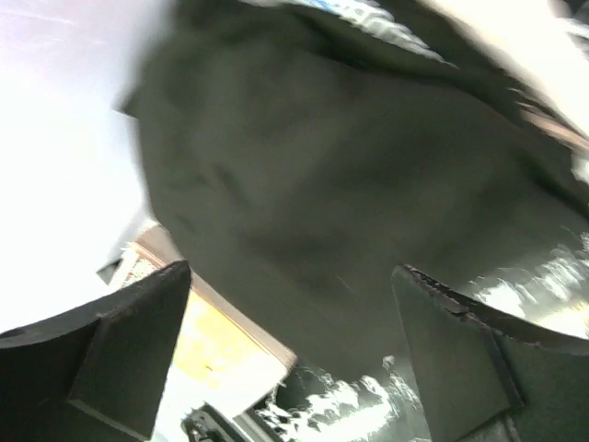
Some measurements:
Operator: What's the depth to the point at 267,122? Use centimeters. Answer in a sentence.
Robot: The camera is 23.1 cm from the point at 267,122.
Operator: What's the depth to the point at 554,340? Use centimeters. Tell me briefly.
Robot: Somewhere near 7.2 cm.
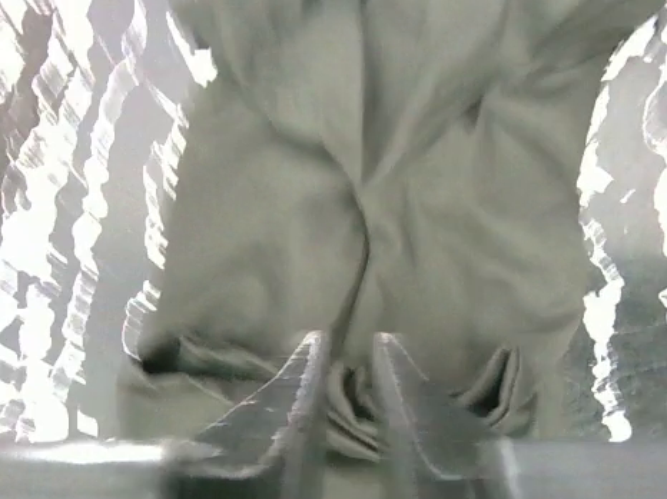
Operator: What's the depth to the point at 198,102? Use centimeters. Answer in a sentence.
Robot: The camera is 35.5 cm from the point at 198,102.
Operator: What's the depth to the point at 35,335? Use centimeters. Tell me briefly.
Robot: Somewhere near 32.0 cm.
